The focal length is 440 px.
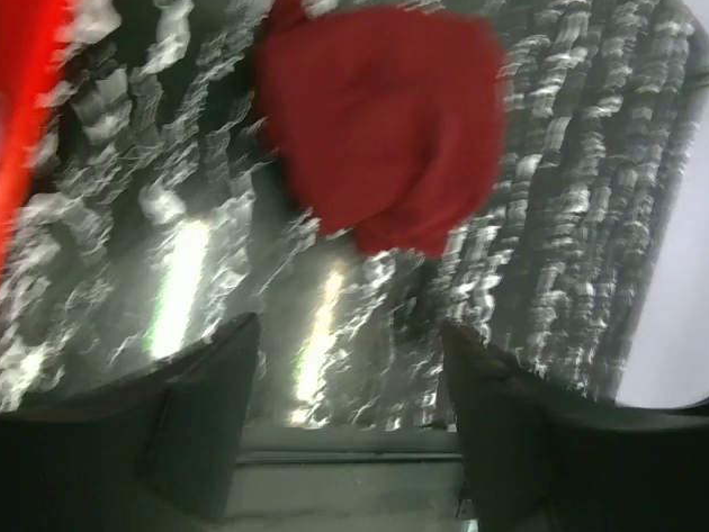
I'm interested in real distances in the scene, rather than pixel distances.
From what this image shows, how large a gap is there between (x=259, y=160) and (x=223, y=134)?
37 millimetres

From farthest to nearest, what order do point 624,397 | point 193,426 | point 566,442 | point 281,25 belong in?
point 624,397 → point 281,25 → point 193,426 → point 566,442

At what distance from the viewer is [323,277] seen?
44.1 centimetres

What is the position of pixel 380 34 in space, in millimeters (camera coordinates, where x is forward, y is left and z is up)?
(377, -23, 200)

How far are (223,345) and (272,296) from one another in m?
0.309

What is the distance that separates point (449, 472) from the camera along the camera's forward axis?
58.6cm

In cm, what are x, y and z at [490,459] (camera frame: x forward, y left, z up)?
(9.7, -3.0, -4.3)

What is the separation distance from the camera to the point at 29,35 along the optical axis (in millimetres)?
278

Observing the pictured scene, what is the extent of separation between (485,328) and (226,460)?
517 mm

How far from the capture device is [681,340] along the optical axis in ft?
2.470

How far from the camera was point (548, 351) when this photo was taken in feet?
2.207

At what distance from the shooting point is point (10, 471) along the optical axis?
1.83 inches

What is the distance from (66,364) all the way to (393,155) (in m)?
0.313

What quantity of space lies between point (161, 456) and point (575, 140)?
2.277 ft

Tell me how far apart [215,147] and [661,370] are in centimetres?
82.3

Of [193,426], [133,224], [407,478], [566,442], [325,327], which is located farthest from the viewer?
[407,478]

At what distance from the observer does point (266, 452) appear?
438 mm

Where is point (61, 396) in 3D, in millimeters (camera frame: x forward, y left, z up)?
(334, 226, -101)

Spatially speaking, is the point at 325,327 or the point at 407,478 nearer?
the point at 325,327

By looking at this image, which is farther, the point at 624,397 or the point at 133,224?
the point at 624,397

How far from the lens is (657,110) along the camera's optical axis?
743mm

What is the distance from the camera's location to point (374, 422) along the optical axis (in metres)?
0.505

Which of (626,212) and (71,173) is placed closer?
(71,173)
